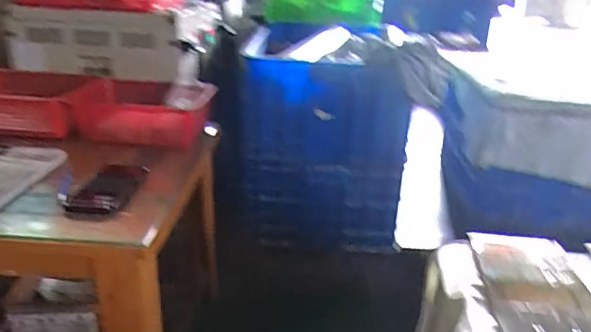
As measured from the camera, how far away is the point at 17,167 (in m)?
0.94

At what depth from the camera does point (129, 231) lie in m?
0.73

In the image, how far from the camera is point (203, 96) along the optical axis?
1.22 meters

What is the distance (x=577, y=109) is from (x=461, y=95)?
0.28 m

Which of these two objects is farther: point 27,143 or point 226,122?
point 226,122

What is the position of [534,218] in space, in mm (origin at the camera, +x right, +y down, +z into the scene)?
(689, 152, 1455)

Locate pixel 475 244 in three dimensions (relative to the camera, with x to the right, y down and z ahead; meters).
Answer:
(0.305, 0.134, 0.856)

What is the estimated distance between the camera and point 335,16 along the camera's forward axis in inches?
65.96

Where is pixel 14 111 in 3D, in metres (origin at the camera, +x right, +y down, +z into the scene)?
(-0.582, -0.112, 1.045)

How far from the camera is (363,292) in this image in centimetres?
134.2

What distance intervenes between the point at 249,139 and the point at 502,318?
2.391 ft

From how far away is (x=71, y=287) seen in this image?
1182 millimetres

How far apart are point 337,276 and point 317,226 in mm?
179

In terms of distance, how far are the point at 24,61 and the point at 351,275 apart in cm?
102.6

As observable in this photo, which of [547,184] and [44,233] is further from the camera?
[547,184]

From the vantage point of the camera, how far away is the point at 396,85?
1158mm

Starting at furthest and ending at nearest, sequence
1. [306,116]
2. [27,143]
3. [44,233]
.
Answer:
[306,116]
[27,143]
[44,233]

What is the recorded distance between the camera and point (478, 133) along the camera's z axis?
138.6 centimetres

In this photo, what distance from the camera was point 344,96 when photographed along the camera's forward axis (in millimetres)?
1181

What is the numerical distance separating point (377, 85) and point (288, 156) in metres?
0.27

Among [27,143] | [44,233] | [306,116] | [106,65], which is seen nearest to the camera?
[44,233]

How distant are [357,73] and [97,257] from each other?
0.70m

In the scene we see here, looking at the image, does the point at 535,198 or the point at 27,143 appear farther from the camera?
the point at 535,198
